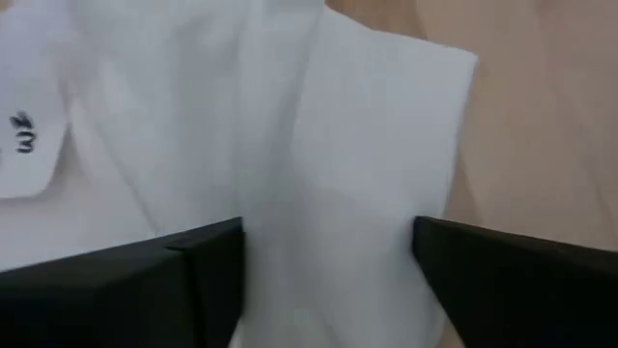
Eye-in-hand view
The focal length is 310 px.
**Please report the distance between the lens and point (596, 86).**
3.6 inches

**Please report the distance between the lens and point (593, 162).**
3.6 inches

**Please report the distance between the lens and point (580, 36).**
3.6 inches

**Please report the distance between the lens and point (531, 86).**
3.7 inches

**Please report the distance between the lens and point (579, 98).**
3.6 inches

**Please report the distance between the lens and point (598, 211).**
3.6 inches

